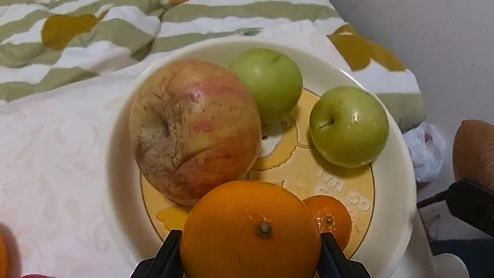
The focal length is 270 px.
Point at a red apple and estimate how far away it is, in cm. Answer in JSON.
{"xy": [195, 124], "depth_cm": 10.5}
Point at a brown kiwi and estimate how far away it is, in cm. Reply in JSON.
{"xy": [479, 158], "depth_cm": 8.9}
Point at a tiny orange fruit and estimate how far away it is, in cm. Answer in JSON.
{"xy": [332, 218], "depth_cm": 13.2}
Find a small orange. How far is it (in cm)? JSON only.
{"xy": [250, 246], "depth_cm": 8.6}
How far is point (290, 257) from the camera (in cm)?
8.9
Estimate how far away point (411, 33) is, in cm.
58.2
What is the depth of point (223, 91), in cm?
11.4
